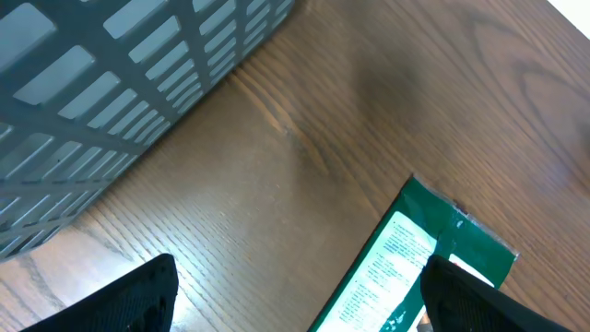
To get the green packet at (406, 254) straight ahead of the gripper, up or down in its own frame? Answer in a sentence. For pointing at the green packet at (406, 254), the required vertical shift in the tool frame is down.
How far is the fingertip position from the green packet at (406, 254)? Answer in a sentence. Measured at the fingertips, my distance to the green packet at (406, 254) is 23.1 centimetres.
